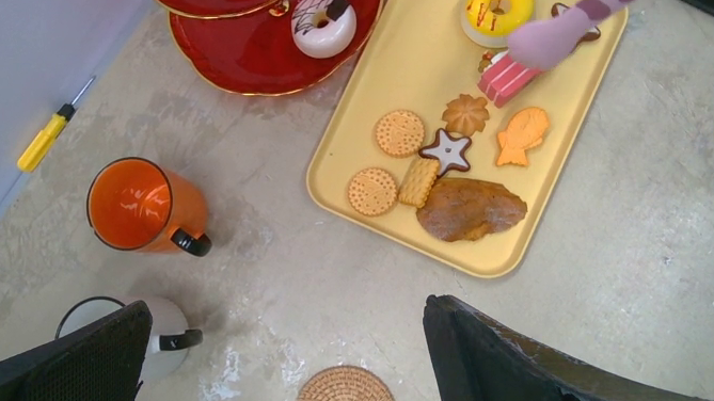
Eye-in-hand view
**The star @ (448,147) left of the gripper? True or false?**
false

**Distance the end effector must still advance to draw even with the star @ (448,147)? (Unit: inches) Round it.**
Something like 11 in.

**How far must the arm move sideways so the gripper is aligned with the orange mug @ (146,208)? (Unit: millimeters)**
About 171 mm to the left, I think.

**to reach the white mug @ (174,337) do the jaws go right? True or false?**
false

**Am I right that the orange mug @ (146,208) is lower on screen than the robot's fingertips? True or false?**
False.

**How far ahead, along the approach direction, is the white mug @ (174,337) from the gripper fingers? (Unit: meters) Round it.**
0.12 m from the fingertips.

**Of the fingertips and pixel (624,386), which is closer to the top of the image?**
The fingertips are closer to the top edge than pixel (624,386).

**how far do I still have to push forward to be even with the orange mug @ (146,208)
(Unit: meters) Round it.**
The orange mug @ (146,208): 0.26 m.

